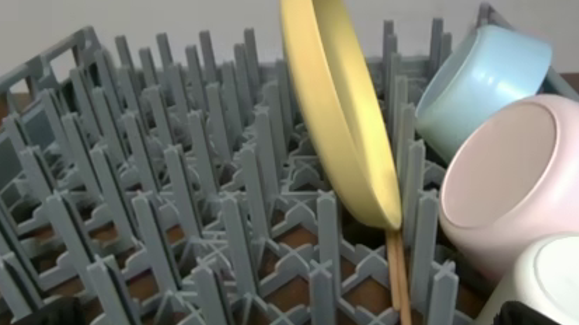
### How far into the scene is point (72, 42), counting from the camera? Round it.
54 cm or so.

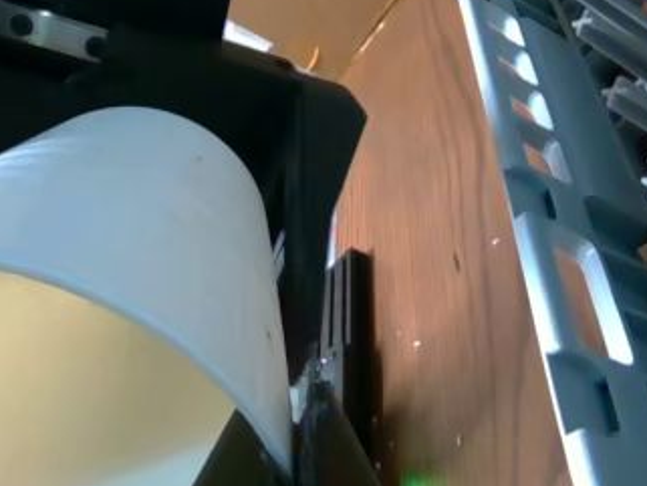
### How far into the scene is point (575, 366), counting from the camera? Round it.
24 cm or so.

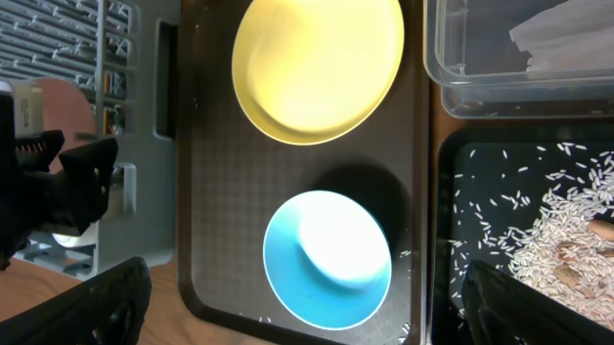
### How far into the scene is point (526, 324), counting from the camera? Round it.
7 cm or so.

